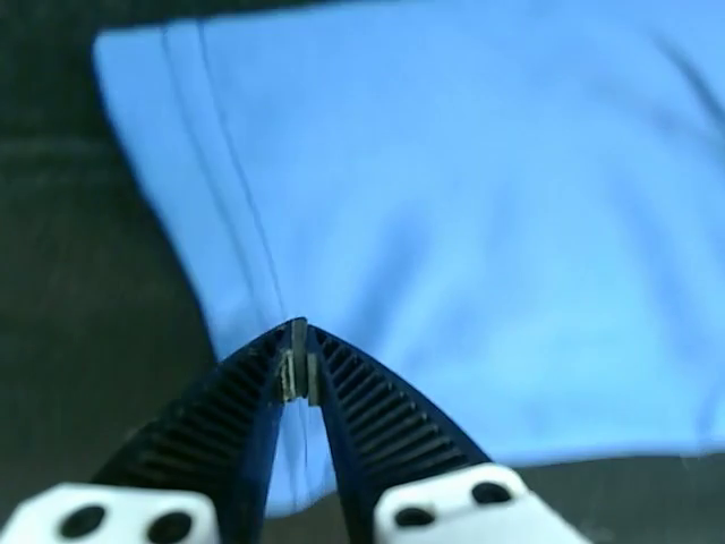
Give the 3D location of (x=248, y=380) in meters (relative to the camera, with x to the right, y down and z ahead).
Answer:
(-0.021, 0.024, 0.106)

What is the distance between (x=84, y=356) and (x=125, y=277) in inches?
1.26

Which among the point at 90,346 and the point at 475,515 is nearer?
the point at 475,515

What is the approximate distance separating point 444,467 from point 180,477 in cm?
4.2

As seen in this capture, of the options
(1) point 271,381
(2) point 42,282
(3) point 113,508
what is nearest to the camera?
(3) point 113,508

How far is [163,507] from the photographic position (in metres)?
0.07

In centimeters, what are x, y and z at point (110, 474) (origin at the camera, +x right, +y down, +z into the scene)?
(-3.7, 3.3, 8.0)

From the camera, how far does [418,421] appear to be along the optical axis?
9.5cm

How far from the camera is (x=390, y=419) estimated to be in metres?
0.10

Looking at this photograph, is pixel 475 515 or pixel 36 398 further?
pixel 36 398

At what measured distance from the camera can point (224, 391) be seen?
10.2cm

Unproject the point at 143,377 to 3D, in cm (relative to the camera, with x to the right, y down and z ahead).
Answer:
(-6.9, 3.8, 17.3)

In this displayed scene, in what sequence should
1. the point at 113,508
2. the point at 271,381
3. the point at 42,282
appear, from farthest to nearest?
1. the point at 42,282
2. the point at 271,381
3. the point at 113,508

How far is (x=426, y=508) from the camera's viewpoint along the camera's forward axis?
0.242ft

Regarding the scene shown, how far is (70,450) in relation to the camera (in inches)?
7.21

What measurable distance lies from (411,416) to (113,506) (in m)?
0.05

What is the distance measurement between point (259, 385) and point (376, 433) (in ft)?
0.09

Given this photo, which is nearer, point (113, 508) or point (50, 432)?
point (113, 508)

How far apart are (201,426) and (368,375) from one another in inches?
1.38

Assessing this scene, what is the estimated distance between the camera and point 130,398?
6.92 inches

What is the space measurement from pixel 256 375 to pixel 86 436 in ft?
0.35

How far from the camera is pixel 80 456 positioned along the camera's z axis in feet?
0.60

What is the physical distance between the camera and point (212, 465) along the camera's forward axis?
0.09 m
